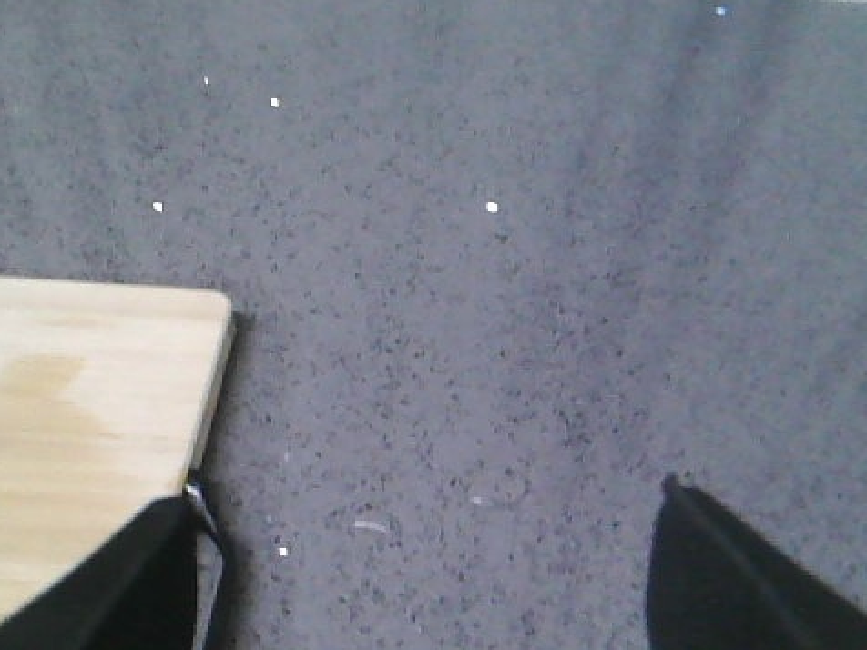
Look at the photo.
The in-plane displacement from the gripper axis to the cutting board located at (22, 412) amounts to 13.6cm left and 6.5cm down.
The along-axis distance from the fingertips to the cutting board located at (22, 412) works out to 17.1cm.
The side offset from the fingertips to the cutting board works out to 13.6cm left.
